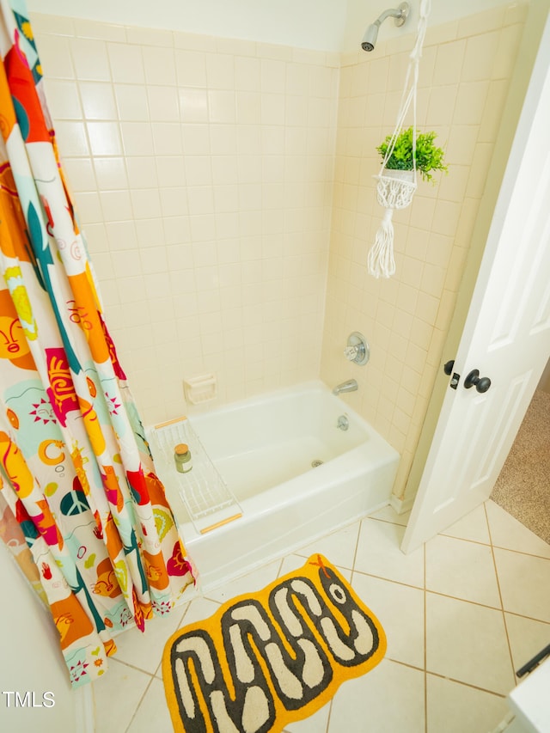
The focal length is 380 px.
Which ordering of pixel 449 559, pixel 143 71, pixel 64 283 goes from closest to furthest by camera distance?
pixel 64 283 → pixel 143 71 → pixel 449 559

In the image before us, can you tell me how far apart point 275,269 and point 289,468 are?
105cm

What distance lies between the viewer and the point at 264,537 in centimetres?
153

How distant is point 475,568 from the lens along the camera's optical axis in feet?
5.17

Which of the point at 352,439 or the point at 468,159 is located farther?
the point at 352,439

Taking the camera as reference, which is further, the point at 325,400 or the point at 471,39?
the point at 325,400

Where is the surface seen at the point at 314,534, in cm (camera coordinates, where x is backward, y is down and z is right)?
(-168, 75, 18)

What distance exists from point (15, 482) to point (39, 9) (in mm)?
1359

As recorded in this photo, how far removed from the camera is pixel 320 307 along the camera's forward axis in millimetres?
2076

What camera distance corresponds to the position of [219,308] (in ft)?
5.97

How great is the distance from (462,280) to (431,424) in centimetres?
61

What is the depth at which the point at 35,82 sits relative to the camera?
669 millimetres

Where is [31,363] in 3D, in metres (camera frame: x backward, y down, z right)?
(-0.85, -0.01, -0.54)

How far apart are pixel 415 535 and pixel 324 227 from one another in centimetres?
146

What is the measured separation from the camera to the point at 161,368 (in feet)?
5.95

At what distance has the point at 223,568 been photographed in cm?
150

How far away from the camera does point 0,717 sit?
72 centimetres

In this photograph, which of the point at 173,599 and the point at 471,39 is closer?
the point at 471,39

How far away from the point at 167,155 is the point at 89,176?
290mm

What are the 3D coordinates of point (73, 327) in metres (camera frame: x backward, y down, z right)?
(-0.85, -0.09, -0.45)

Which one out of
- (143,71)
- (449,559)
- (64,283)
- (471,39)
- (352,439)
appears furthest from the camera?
(352,439)

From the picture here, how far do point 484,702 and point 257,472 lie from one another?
48.6 inches

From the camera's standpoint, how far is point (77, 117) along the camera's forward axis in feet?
4.16
